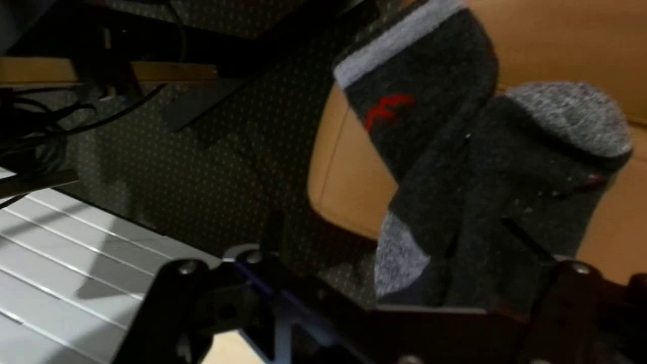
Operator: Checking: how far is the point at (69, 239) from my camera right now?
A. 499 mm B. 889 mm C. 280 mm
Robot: B
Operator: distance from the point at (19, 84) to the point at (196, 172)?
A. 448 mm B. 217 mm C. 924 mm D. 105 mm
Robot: C
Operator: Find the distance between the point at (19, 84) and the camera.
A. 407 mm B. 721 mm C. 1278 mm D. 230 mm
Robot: D
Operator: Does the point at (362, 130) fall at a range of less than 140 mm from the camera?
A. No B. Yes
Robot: A
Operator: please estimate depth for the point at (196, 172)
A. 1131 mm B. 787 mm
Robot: A
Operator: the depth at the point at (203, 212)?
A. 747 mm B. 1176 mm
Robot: B
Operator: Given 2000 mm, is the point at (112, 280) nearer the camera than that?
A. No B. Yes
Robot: B
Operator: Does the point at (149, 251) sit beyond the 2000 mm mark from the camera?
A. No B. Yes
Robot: A
